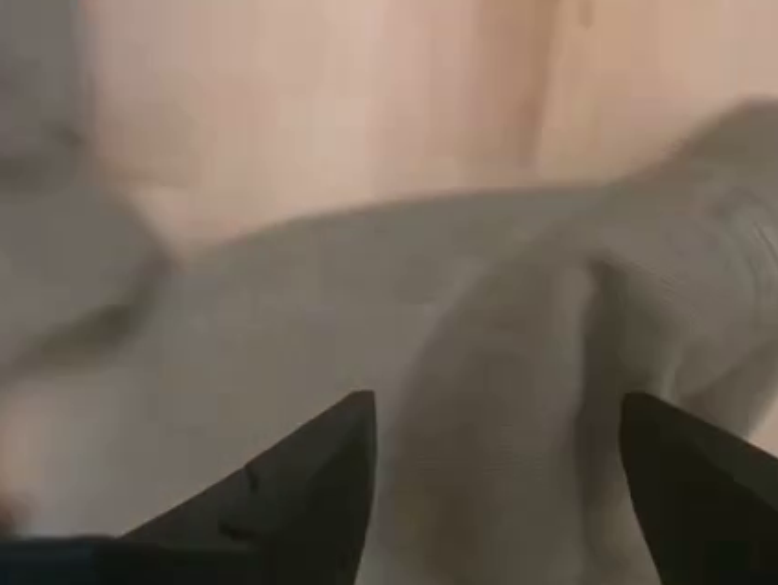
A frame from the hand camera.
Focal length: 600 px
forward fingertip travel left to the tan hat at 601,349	2.7 centimeters
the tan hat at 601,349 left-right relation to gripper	Right
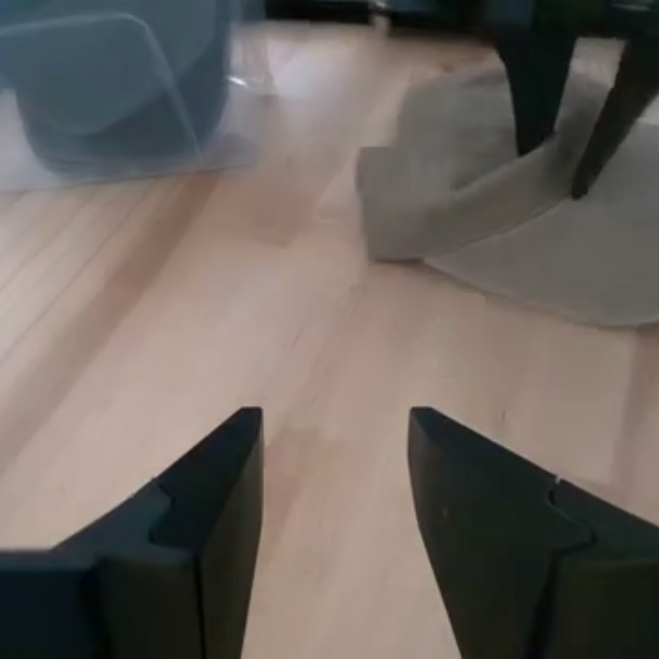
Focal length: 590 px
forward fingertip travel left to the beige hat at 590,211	21.5 centimeters
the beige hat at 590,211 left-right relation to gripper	Right
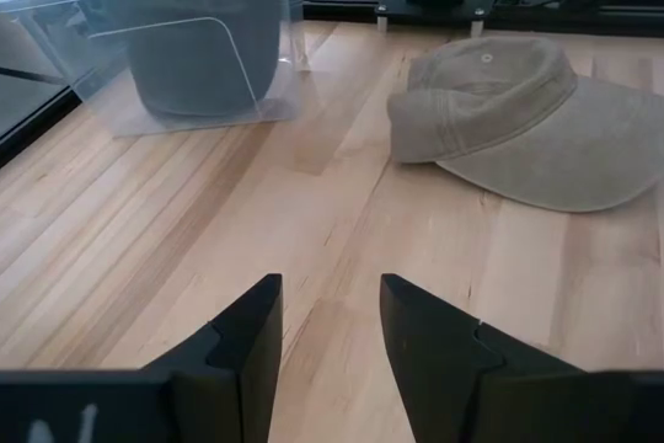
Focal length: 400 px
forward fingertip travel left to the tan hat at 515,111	21.5 centimeters
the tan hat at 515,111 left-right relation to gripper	Right
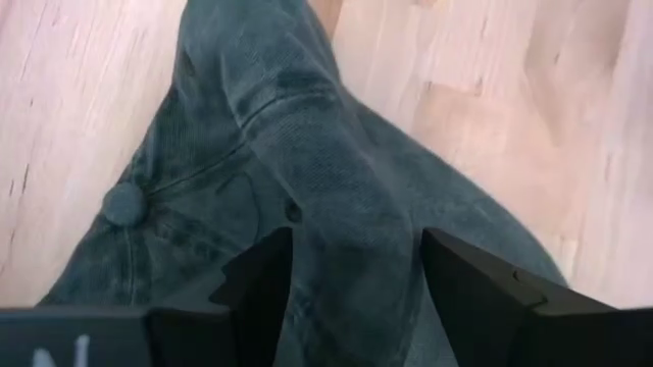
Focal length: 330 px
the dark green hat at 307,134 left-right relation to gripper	Left
